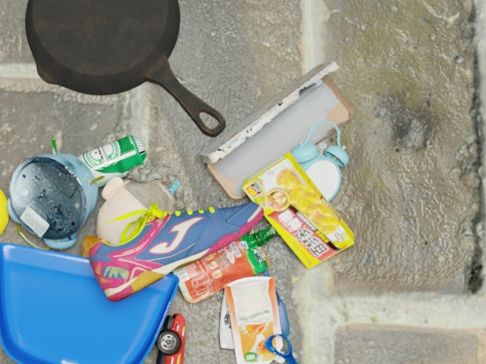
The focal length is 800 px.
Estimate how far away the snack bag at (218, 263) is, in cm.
110.0
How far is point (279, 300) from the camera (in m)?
1.101
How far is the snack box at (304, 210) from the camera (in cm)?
107.6
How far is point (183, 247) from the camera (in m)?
0.979
